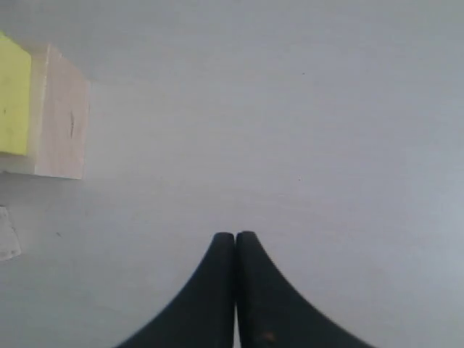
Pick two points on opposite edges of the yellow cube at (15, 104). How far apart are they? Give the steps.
Actual size ≈ 5.9 cm
Edges: (15, 43), (15, 154)
Size in the image = 154 - 43 = 111 px
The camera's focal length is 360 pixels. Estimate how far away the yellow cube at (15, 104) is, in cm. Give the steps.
Distance = focal length · actual size / size in the image = 360 · 5.9 / 111 = 19.1 cm
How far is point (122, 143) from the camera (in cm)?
28.9
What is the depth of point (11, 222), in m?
0.276
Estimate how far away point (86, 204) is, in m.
0.282
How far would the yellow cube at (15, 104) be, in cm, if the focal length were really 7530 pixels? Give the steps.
Distance = focal length · actual size / size in the image = 7530 · 5.9 / 111 = 400.2 cm
